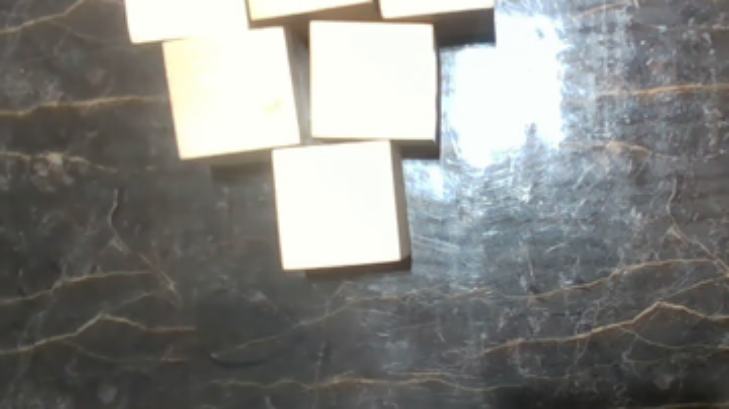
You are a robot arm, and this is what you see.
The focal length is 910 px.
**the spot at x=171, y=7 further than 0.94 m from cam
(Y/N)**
N

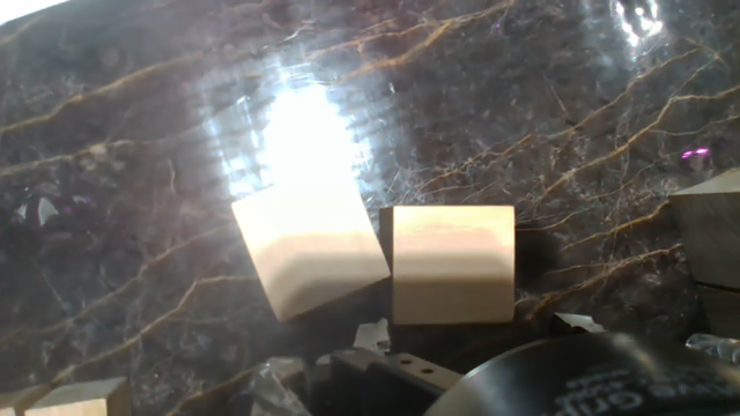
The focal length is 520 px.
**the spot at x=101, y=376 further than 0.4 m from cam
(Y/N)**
N

